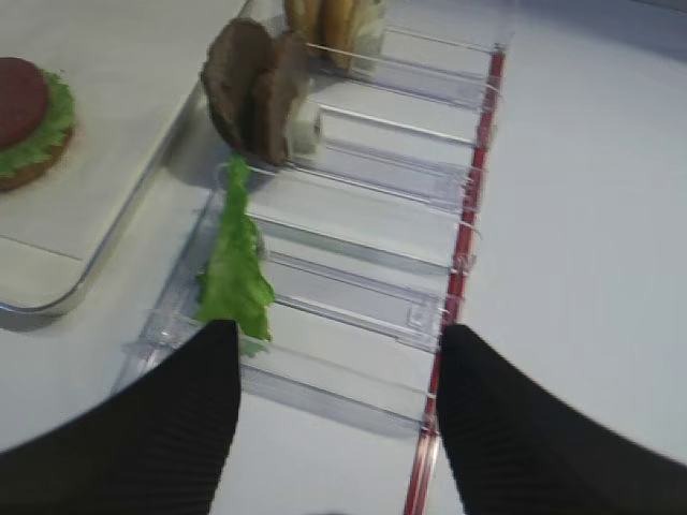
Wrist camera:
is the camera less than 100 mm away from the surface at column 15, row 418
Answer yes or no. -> no
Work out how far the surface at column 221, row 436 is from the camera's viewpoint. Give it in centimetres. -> Maybe 10.6 cm.
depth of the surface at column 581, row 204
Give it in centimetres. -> Maybe 39.5 cm.
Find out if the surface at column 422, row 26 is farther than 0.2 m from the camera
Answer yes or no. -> yes
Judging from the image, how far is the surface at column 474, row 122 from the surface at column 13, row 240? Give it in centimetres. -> It comes to 35.2 cm.
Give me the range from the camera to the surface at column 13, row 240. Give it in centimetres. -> Roughly 35.5 cm.
